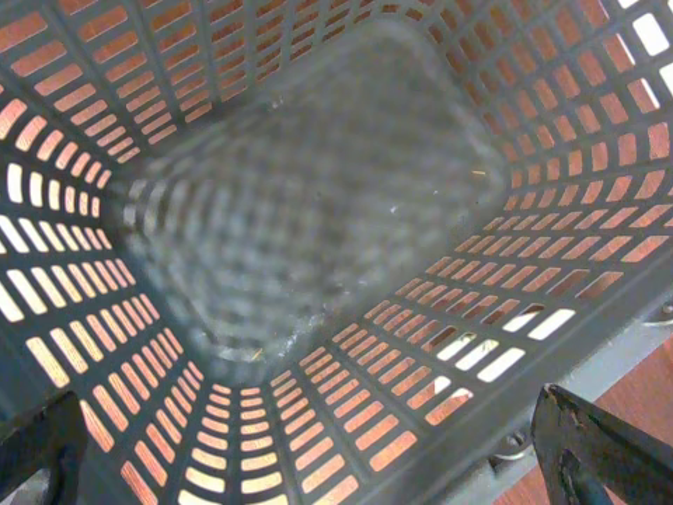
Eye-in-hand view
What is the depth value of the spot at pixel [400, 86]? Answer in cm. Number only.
46.5

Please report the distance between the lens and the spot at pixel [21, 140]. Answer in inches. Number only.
10.2

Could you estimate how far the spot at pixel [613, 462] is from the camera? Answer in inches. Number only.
2.9

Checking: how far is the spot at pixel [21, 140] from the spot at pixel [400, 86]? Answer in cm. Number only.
34.1

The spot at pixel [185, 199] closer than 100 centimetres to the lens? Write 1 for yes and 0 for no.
1

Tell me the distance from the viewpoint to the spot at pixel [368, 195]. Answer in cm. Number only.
45.1

